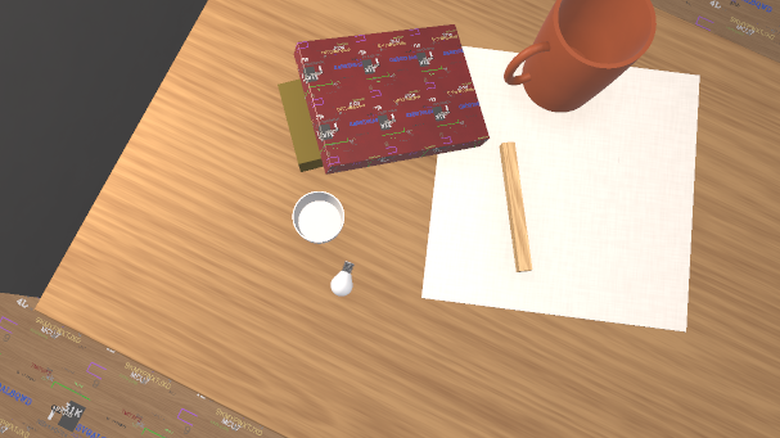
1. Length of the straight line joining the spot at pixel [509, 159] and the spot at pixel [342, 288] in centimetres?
23.9 cm
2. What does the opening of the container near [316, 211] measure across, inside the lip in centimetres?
5.4 cm
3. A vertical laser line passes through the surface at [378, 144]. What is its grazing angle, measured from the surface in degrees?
76°
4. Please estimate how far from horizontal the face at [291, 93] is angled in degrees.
0°
